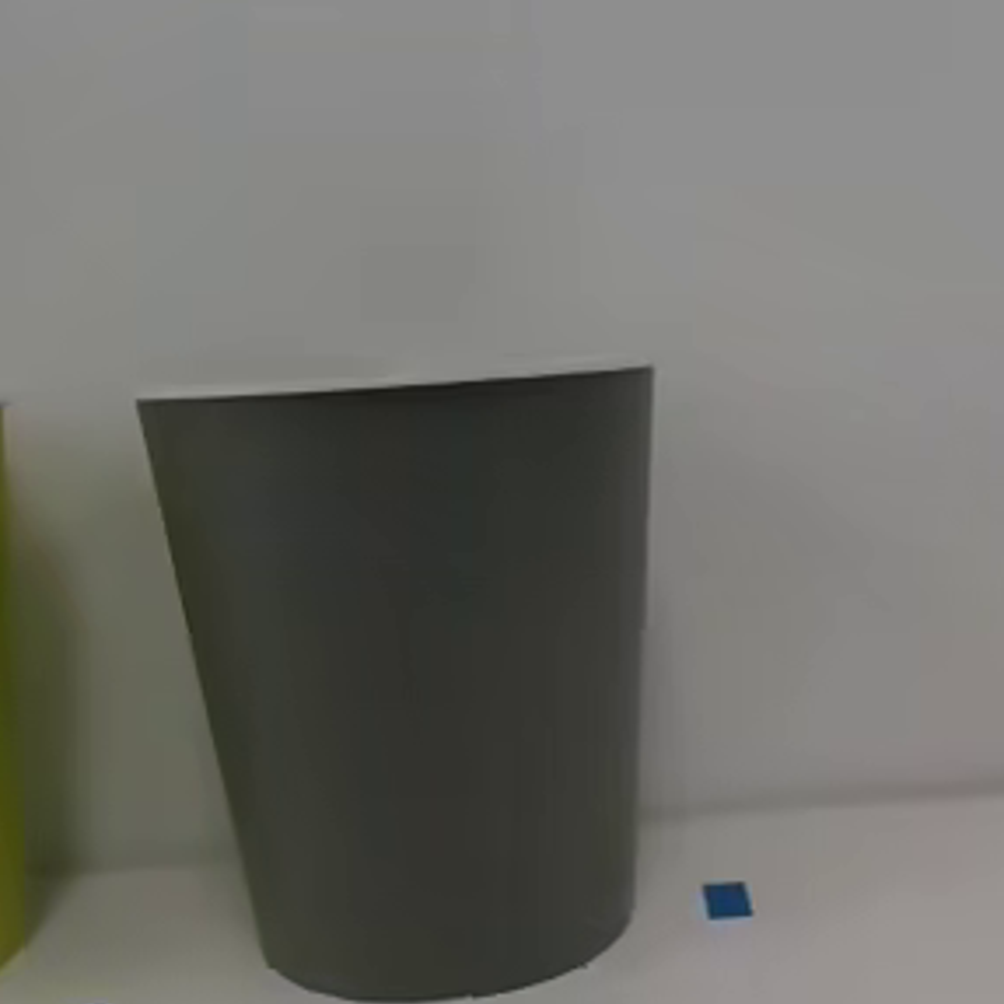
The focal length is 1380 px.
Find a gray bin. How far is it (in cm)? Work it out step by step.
Location: (421, 676)
Edges: (208, 704), (638, 677)
Span in the image = √((638 - 208)² + (704 - 677)²) = 431 px
Actual span ≈ 16.3 cm
Distance = focal length · actual span / span in the image = 1380 · 16.3 / 431 = 52.2 cm
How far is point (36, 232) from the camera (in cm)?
60.4
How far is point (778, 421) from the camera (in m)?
0.658
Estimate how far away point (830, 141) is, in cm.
62.8
